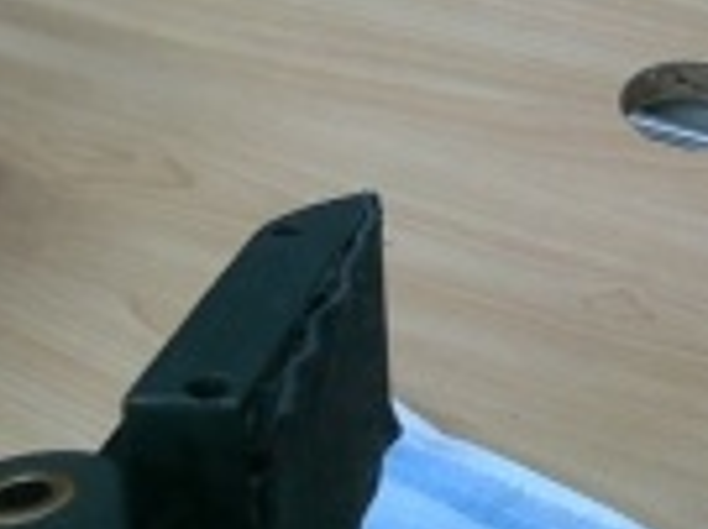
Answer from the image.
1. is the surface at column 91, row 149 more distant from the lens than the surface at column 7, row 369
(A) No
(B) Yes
(B) Yes
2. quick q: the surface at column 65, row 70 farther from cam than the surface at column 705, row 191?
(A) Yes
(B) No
(A) Yes
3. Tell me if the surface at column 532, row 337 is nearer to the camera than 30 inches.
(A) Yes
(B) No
(A) Yes
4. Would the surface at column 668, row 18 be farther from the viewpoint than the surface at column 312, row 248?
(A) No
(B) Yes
(B) Yes
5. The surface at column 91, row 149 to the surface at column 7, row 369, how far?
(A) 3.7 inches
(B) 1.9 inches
(A) 3.7 inches
